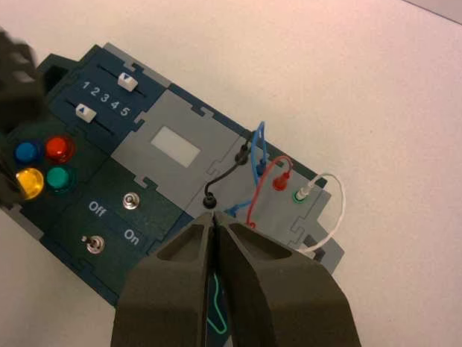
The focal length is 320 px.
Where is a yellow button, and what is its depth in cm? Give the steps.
Location: (29, 181)
Edge pixels: (26, 168), (37, 196)
Size in the image = sqrt((37 - 26)**2 + (196 - 168)**2) = 30 px
True size ~ 3.2 cm
Distance from the camera = focal length * true size / size in the image = 320 * 3.2 / 30 = 34.1 cm
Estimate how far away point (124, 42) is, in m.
0.486
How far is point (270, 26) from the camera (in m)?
0.484
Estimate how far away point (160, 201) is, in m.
0.318
